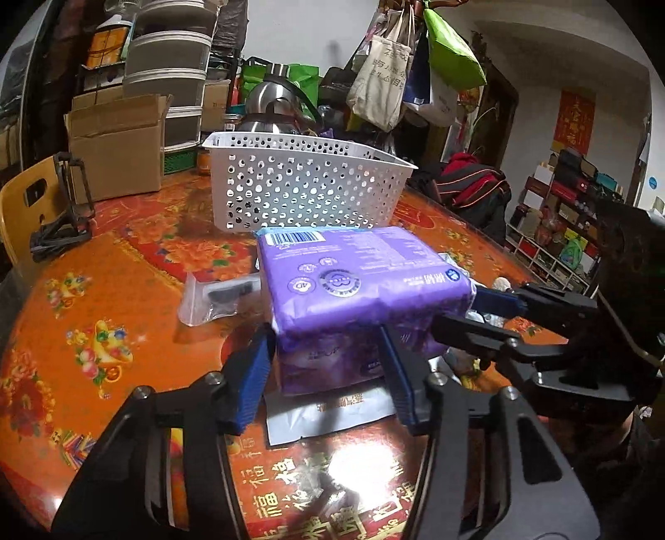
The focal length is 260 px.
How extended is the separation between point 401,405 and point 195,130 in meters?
0.732

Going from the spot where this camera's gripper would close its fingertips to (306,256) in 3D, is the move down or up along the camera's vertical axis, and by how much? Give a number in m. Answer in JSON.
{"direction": "up", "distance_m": 0.038}

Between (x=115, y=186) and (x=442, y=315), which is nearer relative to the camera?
(x=442, y=315)

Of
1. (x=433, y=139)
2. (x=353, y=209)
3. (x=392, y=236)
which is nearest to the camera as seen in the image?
(x=392, y=236)

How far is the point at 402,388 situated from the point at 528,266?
120.64 inches

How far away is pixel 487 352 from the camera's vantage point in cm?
11.0

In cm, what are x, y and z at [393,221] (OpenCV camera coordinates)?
(13.4, -8.0, 48.5)

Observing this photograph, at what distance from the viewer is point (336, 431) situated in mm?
143

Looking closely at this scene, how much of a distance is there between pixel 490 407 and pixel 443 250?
0.396 metres

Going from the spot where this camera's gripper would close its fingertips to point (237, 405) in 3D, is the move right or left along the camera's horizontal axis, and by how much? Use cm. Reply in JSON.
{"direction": "left", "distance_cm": 2.7}

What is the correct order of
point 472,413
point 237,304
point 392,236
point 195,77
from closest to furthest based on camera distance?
1. point 472,413
2. point 392,236
3. point 237,304
4. point 195,77

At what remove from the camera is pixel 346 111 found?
120.5 cm

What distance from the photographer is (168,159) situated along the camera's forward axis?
517 millimetres

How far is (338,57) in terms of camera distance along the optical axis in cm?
124.8

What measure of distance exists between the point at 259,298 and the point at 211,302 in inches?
1.61

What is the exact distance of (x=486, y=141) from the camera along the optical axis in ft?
7.128

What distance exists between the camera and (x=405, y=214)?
0.538m

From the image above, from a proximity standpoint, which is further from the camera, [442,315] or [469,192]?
[469,192]

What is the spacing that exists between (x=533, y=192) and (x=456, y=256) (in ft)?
9.010

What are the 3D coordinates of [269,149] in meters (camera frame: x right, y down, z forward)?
(-0.064, -0.128, 0.267)

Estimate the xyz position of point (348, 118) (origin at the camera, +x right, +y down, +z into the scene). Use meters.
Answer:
(0.125, -0.771, 1.212)

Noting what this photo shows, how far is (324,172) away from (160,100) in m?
0.356

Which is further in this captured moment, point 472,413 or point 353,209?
point 353,209

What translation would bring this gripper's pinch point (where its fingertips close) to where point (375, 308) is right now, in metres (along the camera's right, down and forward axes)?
(0.024, -0.013, -0.013)

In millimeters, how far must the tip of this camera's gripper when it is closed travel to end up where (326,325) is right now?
23

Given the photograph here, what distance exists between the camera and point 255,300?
20.6 cm

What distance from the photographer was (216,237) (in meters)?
0.326
